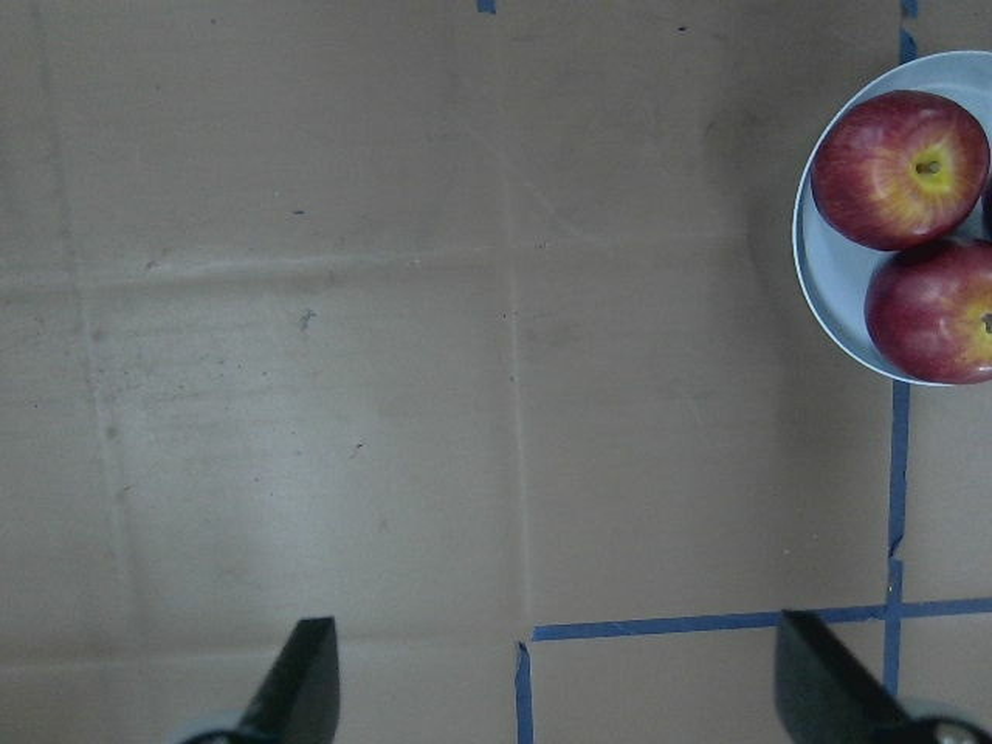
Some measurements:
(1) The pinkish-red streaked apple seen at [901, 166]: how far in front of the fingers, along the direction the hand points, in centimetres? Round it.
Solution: 19 cm
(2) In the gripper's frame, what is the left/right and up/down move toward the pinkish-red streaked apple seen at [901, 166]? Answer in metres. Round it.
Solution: right: 0.18 m and up: 0.14 m
